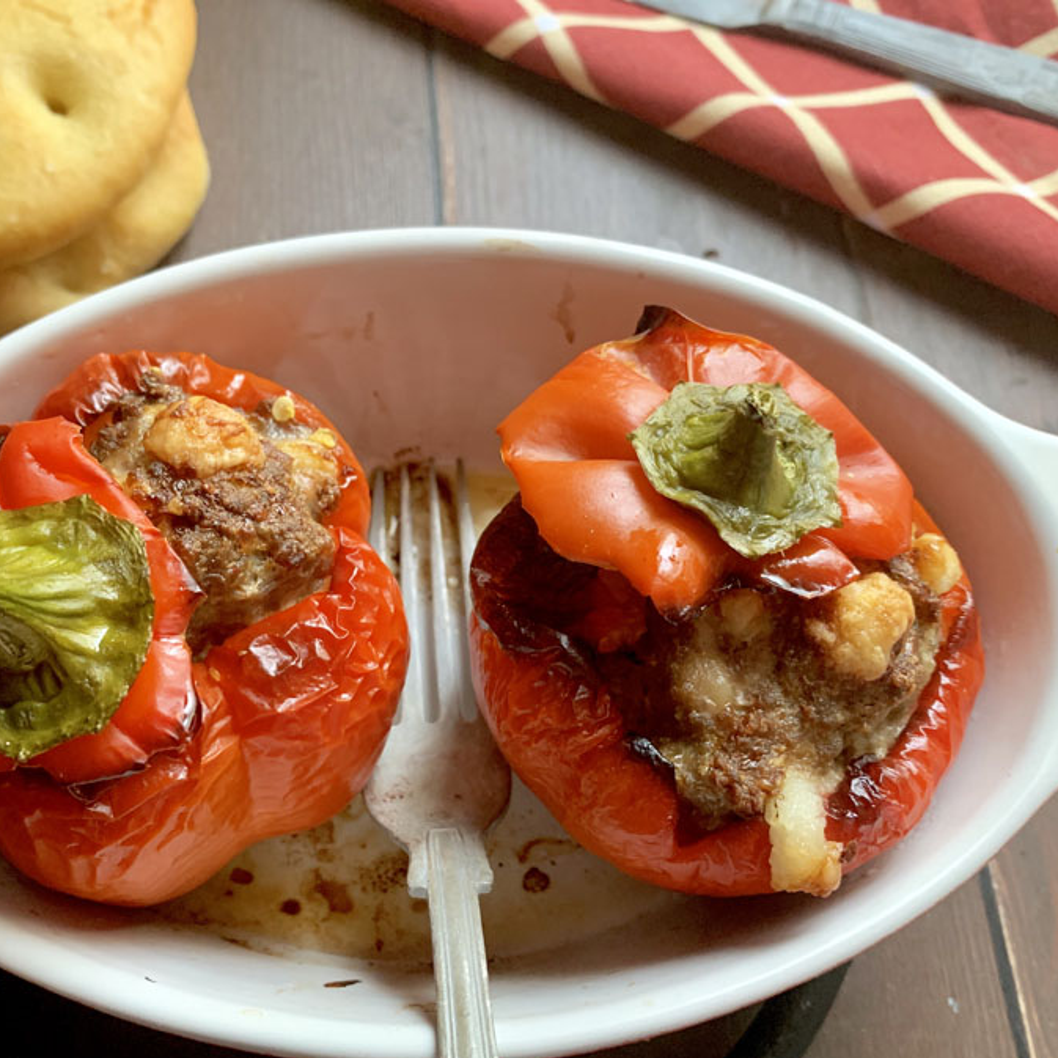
(1) The round flatbread located at 51,274 and the red bell pepper located at 678,579: which of them is farther from the lens?
(A) the round flatbread
(B) the red bell pepper
Solution: (A)
(2) Is the breadth of the red bell pepper located at 678,579 smaller than 13 centimetres?
(A) No
(B) Yes
Solution: (B)
(3) Would the stuffed red bell pepper located at 717,620 go between two walls 3 centimetres apart?
(A) Yes
(B) No
Solution: (B)
(4) Please report the distance between the lens and the green pepper cap located at 30,621.
(A) 12.3 centimetres
(B) 25.5 centimetres
(C) 52.9 centimetres
(D) 109.7 centimetres
Solution: (B)
(5) Let's figure out how wide the melted cheese located at 802,833 is. Give it in centimeters.
Solution: 1.2 centimetres
